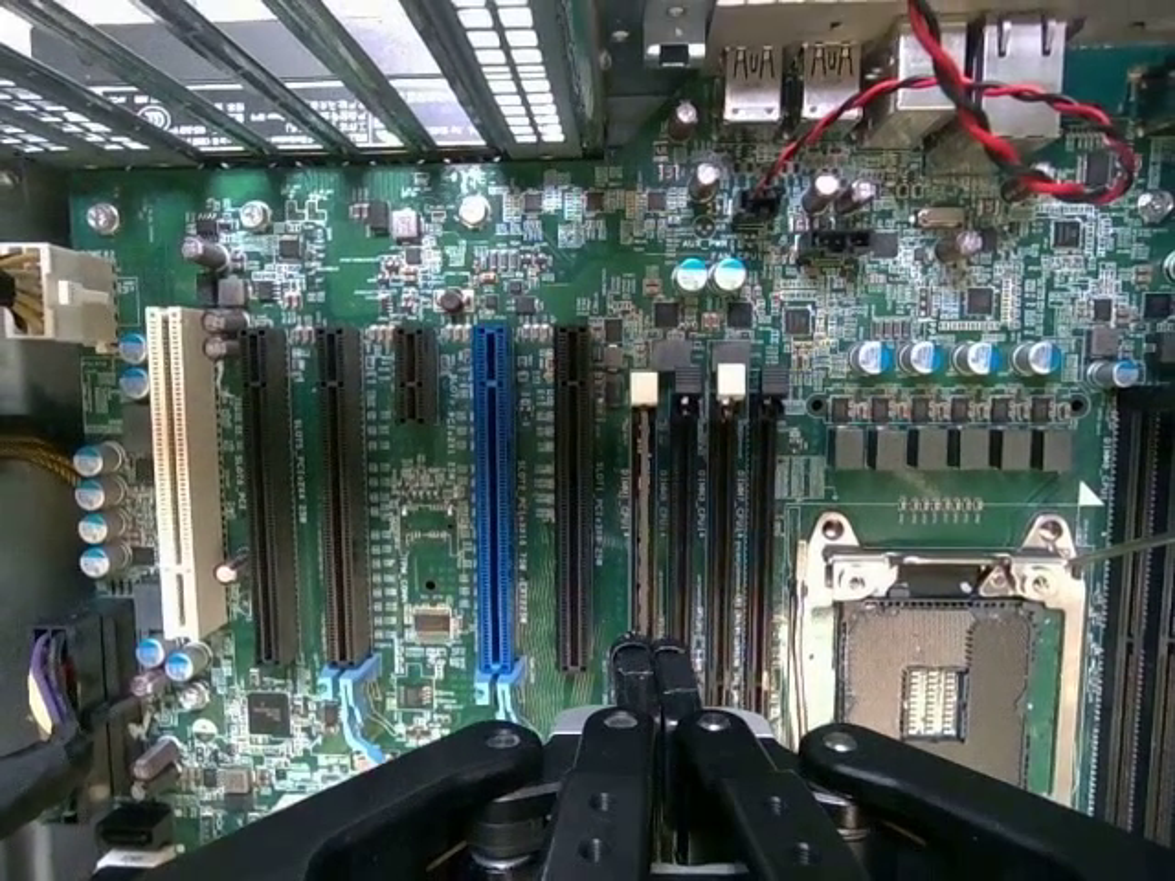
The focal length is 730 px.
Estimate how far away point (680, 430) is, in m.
0.184
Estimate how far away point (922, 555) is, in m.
0.181
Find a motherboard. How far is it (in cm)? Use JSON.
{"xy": [450, 426], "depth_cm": 19.2}
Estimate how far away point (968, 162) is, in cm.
17.0
